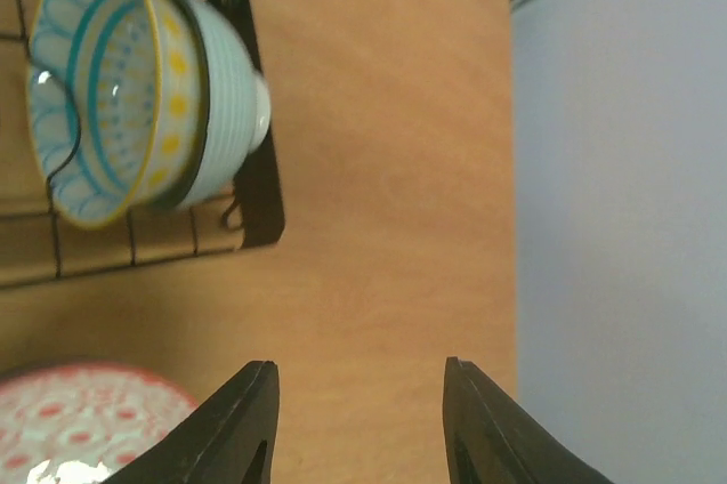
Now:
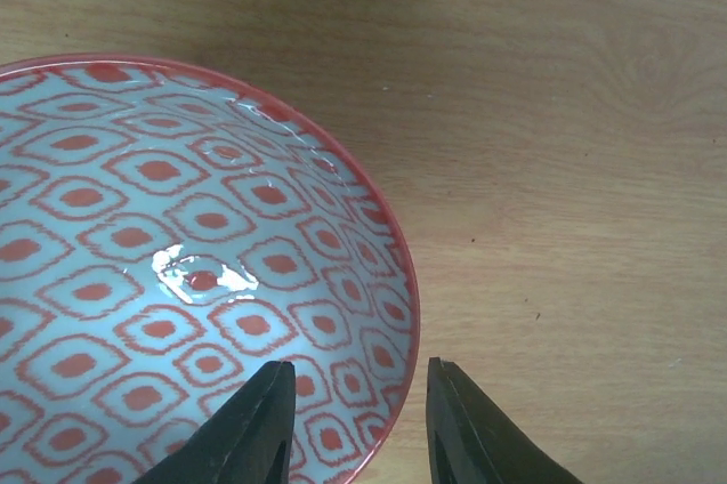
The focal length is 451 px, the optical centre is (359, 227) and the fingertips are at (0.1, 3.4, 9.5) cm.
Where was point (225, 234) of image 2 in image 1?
[88, 445]
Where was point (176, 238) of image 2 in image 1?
[48, 455]
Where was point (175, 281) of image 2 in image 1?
out of view
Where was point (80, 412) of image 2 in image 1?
out of view
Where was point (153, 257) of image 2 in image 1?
[29, 473]
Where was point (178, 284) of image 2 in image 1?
out of view
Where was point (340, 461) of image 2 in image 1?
out of view
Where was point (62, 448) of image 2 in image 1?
out of view
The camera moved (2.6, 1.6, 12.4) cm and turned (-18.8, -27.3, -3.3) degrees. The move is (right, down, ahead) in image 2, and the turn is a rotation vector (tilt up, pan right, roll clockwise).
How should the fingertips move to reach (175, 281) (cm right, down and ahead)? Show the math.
In image 1: out of view, so can't triangulate
Depth by eye ~ 15.2 cm
Right of the camera = (x - centre x) * depth / focal length = (175 - 359) * 15.2 / 451 = -6.2 cm
Down from the camera = (y - centre y) * depth / focal length = (281 - 227) * 15.2 / 451 = 1.8 cm
Offset = (right, down, depth) - fingertips = (-6.2, 1.8, 15.2) - (0.1, 3.4, 9.5) = (-6.3, -1.6, 5.7) cm
Between the fingers? no
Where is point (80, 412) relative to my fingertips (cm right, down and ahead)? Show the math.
In image 1: out of view, so can't triangulate
Depth by eye ~ 13.2 cm
Right of the camera ~ -8.3 cm
Down from the camera ~ 5.5 cm
Offset = (right, down, depth) - fingertips = (-8.3, 5.5, 13.2) - (0.1, 3.4, 9.5) = (-8.4, 2.1, 3.7) cm
Between the fingers? no
